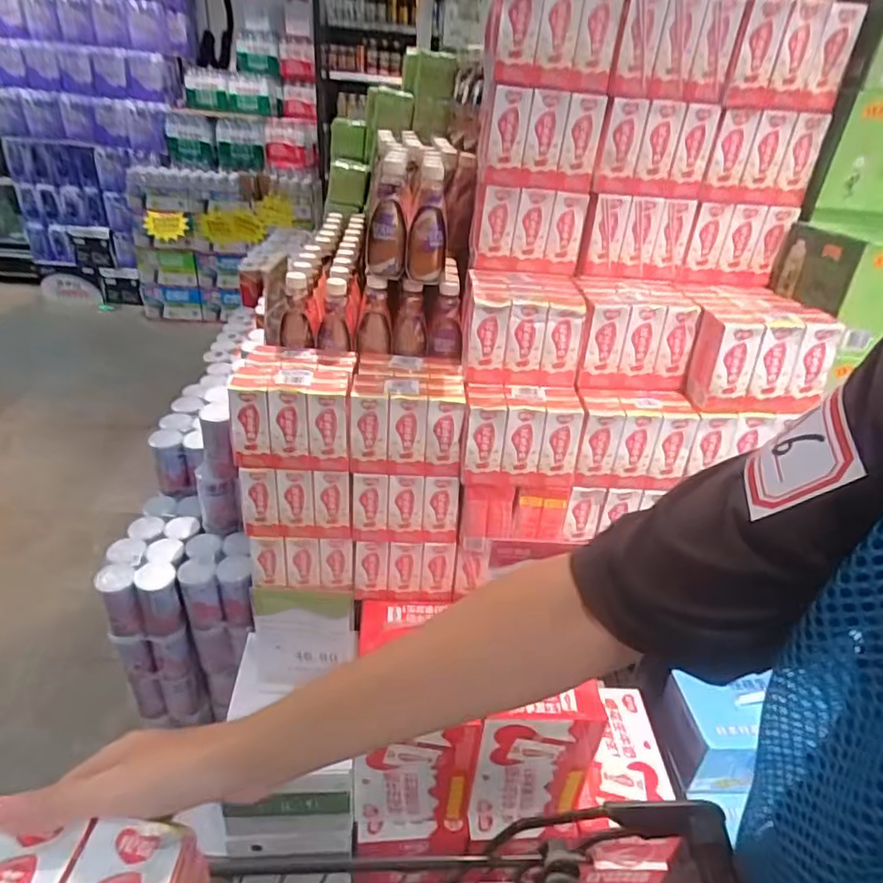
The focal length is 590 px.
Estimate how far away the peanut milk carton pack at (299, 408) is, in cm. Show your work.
Endpoints: (229, 407), (349, 407)
Actual span ≈ 18.7 cm
Span in pixels = 349 - 229 = 120 px
Distance = focal length · actual span / span in pixels = 590 · 18.7 / 120 = 91.9 cm
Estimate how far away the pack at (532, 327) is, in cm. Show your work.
Endpoints: (463, 327), (584, 327)
Actual span ≈ 19.4 cm
Span in pixels = 584 - 463 = 121 px
Distance = focal length · actual span / span in pixels = 590 · 19.4 / 121 = 94.6 cm
